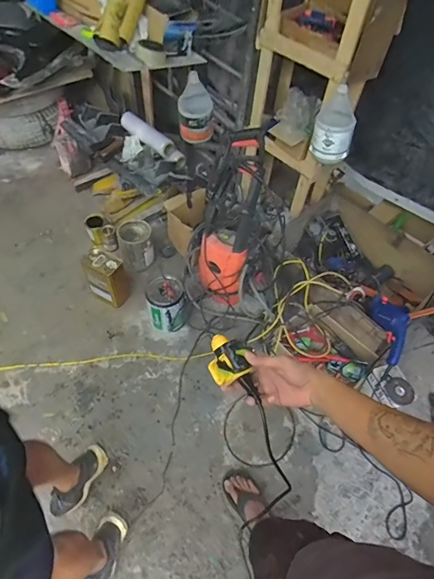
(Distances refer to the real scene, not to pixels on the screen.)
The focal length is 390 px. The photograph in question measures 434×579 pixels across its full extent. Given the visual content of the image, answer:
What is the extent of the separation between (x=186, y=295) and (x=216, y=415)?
20.13 inches

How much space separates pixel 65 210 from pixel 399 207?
1782 mm

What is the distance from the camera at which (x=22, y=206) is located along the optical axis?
222.1cm

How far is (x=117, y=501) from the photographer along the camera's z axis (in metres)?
1.351

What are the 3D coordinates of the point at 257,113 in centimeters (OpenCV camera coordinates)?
(20.0, -87.1, 190.8)

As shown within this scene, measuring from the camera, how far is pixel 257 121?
1.939m

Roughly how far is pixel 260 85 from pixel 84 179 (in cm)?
120.9

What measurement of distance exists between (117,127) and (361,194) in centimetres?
137.6

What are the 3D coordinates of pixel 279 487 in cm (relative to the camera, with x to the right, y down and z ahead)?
(22.0, 70.1, 136.7)

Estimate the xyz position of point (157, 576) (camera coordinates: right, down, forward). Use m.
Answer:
(-0.191, 0.922, 1.238)

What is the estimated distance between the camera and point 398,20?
1.405 meters

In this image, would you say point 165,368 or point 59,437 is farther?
point 165,368

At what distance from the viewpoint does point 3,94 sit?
80.95 inches

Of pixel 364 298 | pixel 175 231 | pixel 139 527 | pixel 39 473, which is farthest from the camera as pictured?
pixel 175 231

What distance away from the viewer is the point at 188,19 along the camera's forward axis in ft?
4.604

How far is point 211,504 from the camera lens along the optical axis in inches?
53.70

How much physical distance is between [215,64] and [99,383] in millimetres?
1859

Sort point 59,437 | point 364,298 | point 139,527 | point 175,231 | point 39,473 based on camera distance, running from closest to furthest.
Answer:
point 39,473
point 139,527
point 59,437
point 364,298
point 175,231

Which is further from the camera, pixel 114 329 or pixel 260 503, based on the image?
pixel 114 329

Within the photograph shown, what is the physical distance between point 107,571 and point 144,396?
58.0cm

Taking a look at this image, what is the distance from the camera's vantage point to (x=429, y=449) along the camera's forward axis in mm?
451

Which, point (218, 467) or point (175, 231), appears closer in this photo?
point (218, 467)

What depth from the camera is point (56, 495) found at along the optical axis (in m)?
1.269
